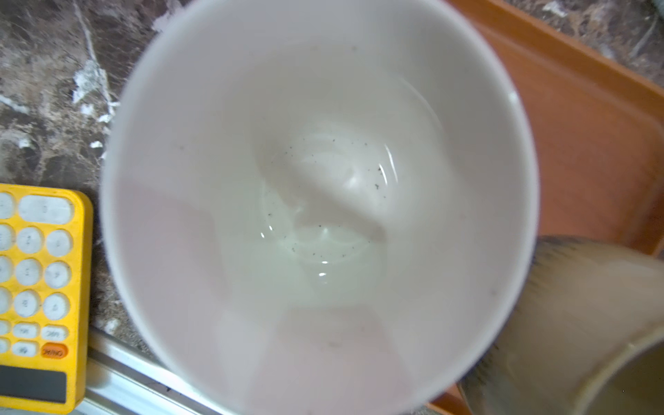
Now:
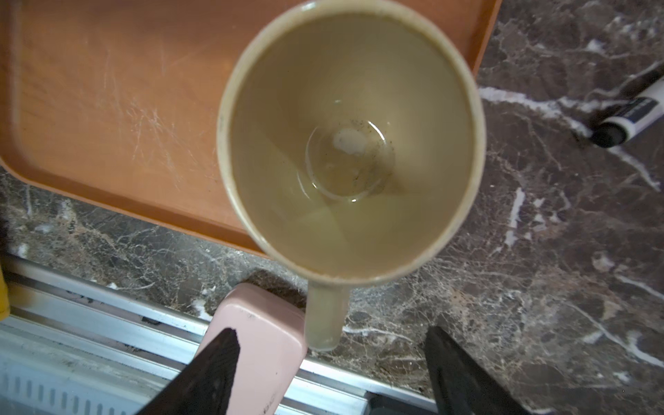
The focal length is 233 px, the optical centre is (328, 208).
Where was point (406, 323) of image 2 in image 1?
out of view
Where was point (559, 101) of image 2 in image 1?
out of view
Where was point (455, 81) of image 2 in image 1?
moved
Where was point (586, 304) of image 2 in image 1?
out of view
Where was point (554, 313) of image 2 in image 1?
out of view
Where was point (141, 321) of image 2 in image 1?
out of view
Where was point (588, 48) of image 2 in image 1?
out of view
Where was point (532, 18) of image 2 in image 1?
out of view
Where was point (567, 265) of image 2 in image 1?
out of view
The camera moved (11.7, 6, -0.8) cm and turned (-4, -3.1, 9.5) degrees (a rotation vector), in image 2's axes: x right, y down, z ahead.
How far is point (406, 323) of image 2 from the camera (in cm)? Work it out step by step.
In image 1: out of view, so can't triangulate
Depth by eye ≈ 18.4 cm
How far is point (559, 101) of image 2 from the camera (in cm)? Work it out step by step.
In image 1: out of view, so can't triangulate
Depth by eye ≈ 15.2 cm
